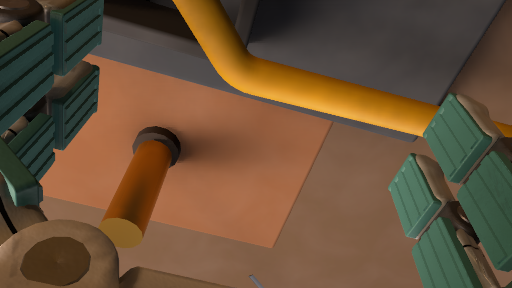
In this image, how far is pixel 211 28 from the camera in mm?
151

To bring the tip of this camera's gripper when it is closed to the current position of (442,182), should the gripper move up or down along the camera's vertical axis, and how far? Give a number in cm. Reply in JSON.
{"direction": "down", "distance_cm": 3.0}

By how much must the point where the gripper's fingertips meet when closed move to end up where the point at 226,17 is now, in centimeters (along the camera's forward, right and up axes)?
(0.7, -1.5, 3.3)

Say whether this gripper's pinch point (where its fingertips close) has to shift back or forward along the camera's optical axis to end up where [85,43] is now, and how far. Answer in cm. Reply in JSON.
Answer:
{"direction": "back", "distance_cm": 2.4}

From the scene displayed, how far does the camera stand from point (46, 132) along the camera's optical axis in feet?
0.370

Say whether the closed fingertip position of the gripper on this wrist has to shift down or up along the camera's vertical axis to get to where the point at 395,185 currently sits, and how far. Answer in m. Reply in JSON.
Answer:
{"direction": "down", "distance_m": 0.033}

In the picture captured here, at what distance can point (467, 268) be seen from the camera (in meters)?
0.114

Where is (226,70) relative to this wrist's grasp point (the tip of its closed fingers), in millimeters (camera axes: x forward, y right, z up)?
(13, -15, 13)

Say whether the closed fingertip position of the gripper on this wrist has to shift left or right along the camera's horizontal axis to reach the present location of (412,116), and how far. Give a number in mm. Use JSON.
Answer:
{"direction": "right", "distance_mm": 66}

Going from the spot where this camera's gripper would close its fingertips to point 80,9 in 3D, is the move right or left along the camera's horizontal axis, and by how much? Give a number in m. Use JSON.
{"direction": "left", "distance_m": 0.053}

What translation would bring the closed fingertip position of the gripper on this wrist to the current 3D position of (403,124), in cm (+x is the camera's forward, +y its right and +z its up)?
(3.4, 6.3, -0.7)

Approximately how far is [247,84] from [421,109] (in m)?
0.080

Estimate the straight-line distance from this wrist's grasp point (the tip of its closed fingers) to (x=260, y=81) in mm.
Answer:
19

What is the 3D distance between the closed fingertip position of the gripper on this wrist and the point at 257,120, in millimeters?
117

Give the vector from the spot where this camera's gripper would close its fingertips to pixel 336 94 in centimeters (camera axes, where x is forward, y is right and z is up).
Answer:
(2.4, 3.1, 0.5)

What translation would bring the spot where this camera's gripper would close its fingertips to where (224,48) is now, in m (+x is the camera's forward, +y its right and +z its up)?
(0.008, -0.016, 0.021)

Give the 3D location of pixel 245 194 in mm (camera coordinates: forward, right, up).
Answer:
(304, -8, -38)

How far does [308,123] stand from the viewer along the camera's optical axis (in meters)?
0.264

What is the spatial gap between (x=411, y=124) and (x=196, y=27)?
104mm
